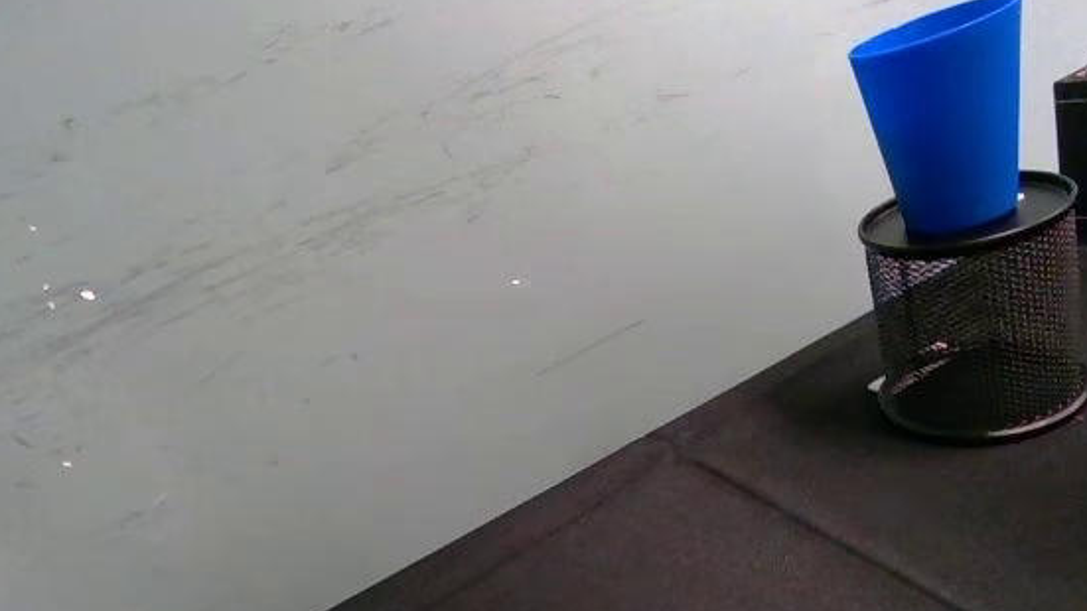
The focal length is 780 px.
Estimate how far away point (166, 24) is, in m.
0.564
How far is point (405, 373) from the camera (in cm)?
70.0
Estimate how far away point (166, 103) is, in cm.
57.9
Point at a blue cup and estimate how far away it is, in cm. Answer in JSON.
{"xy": [940, 77], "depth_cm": 30.0}
